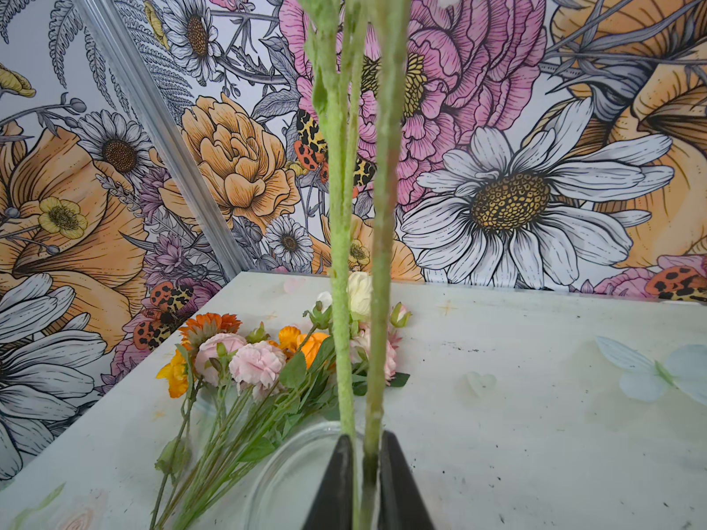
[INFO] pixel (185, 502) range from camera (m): 0.325
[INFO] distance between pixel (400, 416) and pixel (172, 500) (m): 0.271
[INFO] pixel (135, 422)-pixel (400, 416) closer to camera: pixel (400, 416)
